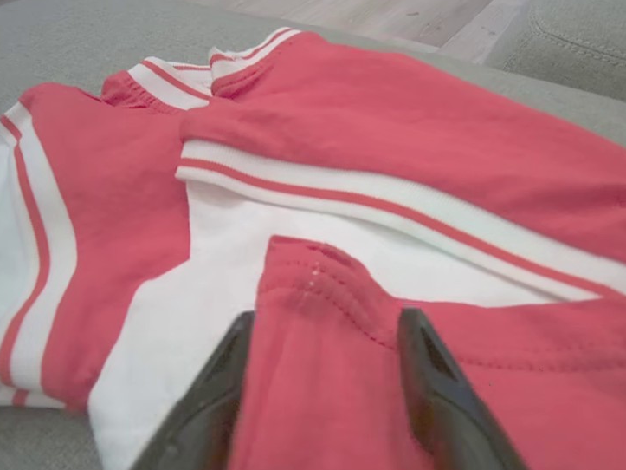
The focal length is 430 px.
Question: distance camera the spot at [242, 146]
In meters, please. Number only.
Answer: 0.171

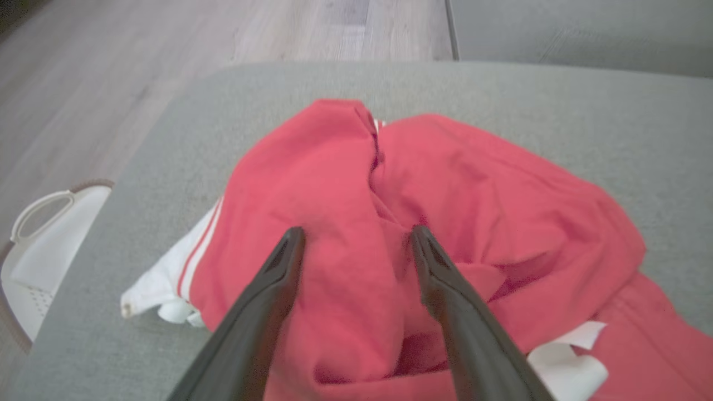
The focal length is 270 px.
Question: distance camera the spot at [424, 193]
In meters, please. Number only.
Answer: 0.116

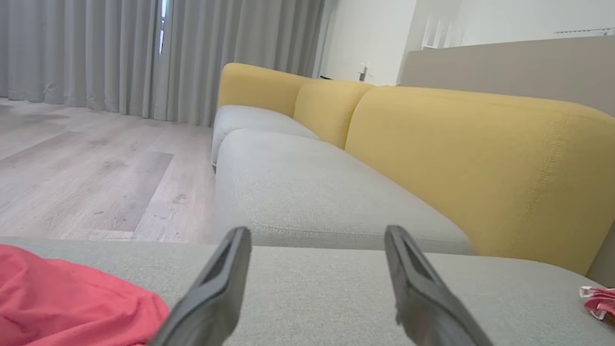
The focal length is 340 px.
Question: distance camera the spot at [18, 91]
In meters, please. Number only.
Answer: 3.025

